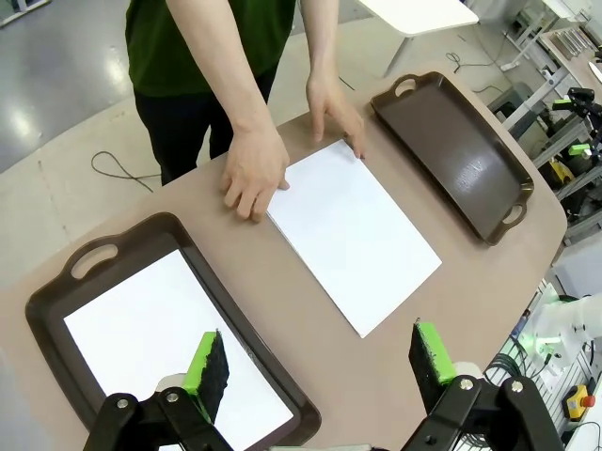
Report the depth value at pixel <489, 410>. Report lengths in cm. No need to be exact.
Roughly 9 centimetres from the viewpoint.
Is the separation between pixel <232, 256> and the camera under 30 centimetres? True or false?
False
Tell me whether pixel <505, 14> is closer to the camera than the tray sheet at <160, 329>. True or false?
False
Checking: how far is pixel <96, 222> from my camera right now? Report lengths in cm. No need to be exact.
It's roughly 133 centimetres from the lens.
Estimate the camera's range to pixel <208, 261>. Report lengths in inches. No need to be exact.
I'd estimate 20 inches.
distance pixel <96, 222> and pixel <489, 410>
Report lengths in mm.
Roughly 1577 millimetres.
